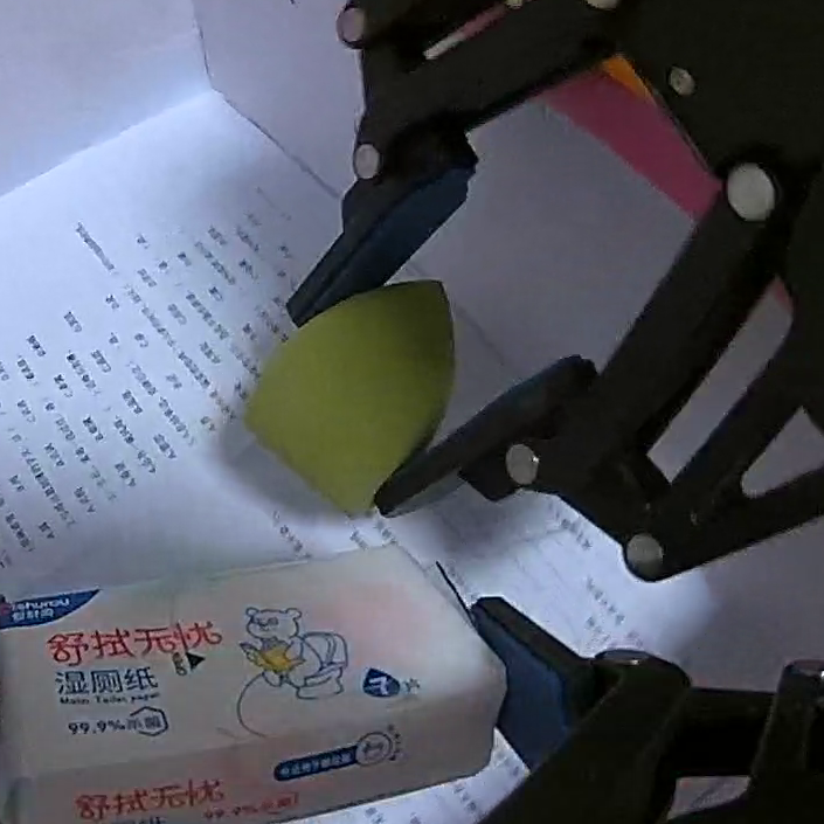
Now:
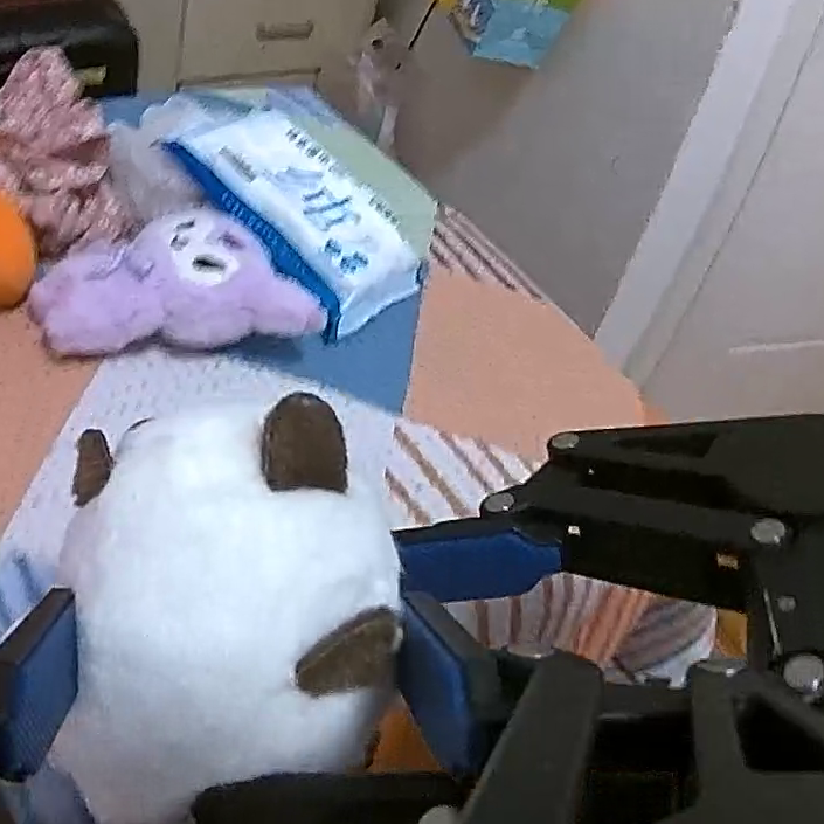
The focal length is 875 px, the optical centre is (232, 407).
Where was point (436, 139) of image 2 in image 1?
out of view
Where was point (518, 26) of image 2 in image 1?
out of view
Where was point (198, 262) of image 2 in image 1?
out of view
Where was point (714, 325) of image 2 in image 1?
out of view
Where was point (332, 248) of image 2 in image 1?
out of view
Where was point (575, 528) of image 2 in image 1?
moved
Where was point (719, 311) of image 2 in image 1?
out of view
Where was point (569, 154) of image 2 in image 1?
out of view
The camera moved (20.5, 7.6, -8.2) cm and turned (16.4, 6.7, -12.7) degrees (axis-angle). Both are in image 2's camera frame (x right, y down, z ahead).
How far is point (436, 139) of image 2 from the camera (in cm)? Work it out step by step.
Match in image 1: out of view, so can't triangulate
Estimated depth ≈ 129.7 cm
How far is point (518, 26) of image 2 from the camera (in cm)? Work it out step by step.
Match in image 1: out of view, so can't triangulate
Estimated depth ≈ 93.7 cm
